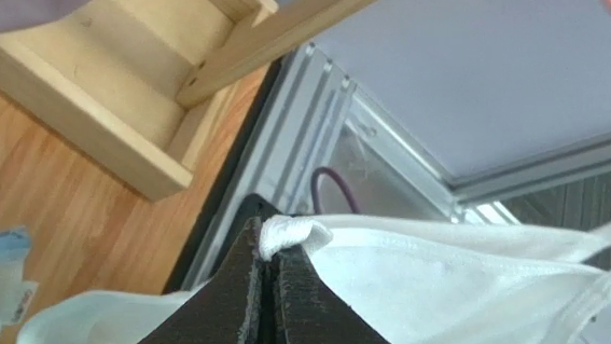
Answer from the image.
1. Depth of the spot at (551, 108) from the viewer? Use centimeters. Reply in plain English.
From where the picture was taken, the spot at (551, 108) is about 77.1 cm away.
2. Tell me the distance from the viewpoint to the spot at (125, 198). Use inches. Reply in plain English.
Measured from the camera, the spot at (125, 198) is 23.4 in away.
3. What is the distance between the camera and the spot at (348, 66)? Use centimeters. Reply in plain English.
From the lens, the spot at (348, 66) is about 81.6 cm away.
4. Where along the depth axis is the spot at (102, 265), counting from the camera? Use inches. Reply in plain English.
Along the camera's viewing axis, the spot at (102, 265) is 22.2 in out.
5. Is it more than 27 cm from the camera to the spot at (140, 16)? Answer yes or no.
yes
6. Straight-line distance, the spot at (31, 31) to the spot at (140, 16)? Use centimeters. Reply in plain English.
Measured point to point, the spot at (31, 31) and the spot at (140, 16) are 11.0 cm apart.
